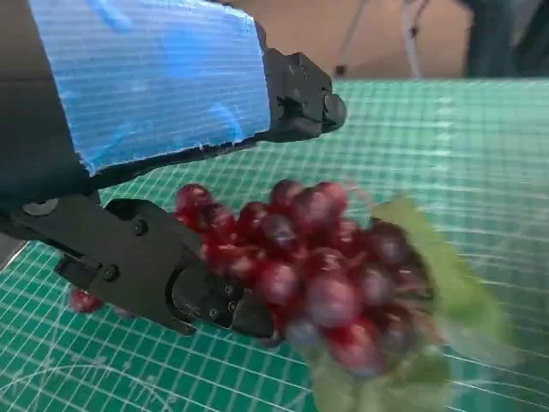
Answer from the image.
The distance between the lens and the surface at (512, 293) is 153 mm.
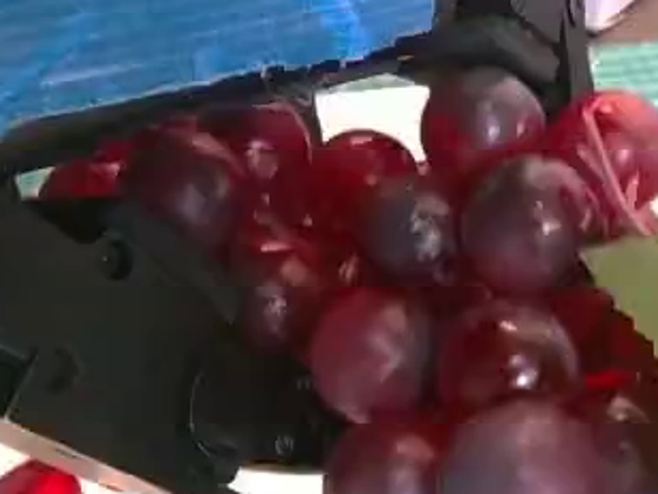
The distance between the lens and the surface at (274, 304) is 101 mm.
